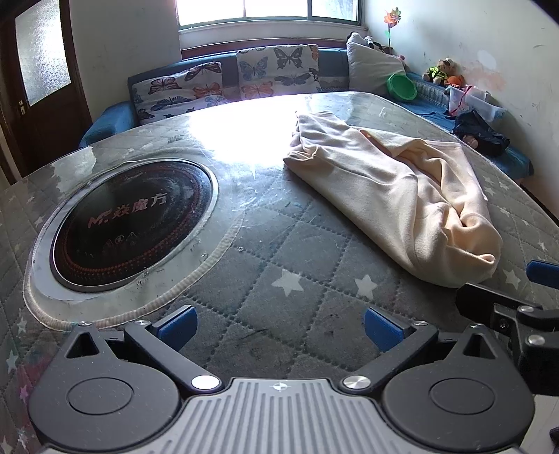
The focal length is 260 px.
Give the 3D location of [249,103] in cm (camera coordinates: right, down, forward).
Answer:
(-7.2, -32.2, 52.6)

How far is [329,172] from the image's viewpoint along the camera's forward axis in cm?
27.5

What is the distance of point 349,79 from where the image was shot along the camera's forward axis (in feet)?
5.74

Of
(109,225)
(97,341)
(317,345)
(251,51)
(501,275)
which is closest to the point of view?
(97,341)

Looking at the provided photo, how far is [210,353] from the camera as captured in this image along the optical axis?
0.529ft

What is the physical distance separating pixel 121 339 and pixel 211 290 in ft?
0.40

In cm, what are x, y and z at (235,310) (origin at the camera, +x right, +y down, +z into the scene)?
(-3.4, 4.9, 18.5)

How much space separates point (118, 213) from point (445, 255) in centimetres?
34.3

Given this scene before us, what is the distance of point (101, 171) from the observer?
348mm

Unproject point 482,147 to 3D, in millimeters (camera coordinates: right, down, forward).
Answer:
(1192, -575, 1113)

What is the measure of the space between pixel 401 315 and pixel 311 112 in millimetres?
431

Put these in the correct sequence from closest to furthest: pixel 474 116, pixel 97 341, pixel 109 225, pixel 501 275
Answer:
pixel 97 341 → pixel 501 275 → pixel 109 225 → pixel 474 116

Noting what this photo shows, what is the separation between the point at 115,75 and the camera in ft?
4.15

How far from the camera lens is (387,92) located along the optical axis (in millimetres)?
1722

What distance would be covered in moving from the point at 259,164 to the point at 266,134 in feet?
0.32

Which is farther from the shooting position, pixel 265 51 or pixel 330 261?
pixel 265 51

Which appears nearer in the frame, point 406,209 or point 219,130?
point 406,209

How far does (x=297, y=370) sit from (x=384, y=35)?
314.4 cm

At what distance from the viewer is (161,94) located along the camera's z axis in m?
1.32

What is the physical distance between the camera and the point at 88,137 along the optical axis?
0.90 m

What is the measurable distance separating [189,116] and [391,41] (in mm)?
2704

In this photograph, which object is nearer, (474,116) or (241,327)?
(241,327)

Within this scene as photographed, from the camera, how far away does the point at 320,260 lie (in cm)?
21.6
